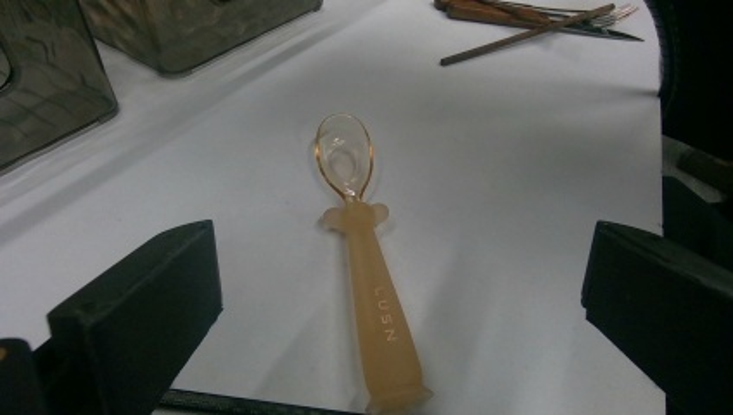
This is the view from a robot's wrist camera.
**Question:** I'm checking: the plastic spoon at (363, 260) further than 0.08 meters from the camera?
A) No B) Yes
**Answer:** B

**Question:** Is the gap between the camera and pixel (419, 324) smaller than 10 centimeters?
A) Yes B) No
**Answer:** B

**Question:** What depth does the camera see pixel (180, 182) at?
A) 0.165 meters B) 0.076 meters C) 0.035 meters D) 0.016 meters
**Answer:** A

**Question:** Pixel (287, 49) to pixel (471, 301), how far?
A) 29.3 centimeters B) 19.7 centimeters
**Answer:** B

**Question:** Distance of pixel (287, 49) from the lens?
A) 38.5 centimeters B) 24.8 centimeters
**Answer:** B

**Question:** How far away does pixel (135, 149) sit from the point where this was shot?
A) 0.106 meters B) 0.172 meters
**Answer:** B

